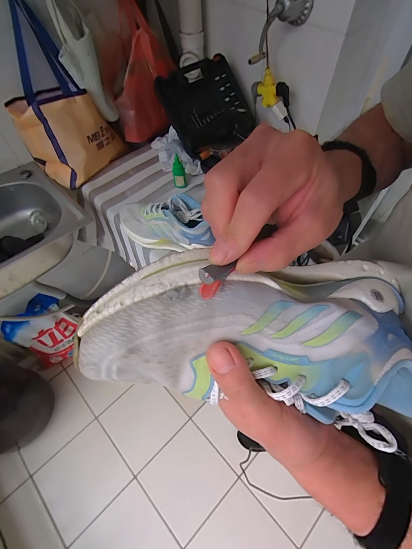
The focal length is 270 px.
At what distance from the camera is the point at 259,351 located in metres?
0.20

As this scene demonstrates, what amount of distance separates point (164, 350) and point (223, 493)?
4.125ft

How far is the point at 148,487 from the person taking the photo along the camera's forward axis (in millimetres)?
1118

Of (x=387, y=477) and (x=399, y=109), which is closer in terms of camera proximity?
(x=387, y=477)

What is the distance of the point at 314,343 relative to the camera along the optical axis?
7.78 inches

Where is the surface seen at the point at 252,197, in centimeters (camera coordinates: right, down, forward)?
(2.9, -4.6, 15.9)

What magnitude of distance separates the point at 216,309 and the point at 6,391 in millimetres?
1207

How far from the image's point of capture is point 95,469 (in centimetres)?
128.0

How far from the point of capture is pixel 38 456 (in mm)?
1186

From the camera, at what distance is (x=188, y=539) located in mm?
1025

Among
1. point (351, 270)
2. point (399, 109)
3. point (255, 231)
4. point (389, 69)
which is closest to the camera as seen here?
point (255, 231)

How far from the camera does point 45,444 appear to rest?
121.0 cm

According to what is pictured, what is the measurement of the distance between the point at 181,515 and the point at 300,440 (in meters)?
1.22

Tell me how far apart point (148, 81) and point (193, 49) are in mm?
218

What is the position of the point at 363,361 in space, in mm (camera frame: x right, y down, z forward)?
(111, 61, 184)

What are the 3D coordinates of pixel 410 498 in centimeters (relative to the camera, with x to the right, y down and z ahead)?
(15.5, 16.9, 19.6)

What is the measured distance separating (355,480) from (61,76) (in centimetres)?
103.0

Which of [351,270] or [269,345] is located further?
[351,270]

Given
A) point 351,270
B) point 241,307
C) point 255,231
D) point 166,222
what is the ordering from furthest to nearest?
point 166,222, point 351,270, point 241,307, point 255,231

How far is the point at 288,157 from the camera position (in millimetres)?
160

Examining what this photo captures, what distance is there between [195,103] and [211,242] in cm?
54.2

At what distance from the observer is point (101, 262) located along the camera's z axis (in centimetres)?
135.8

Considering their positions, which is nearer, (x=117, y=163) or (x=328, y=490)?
(x=328, y=490)
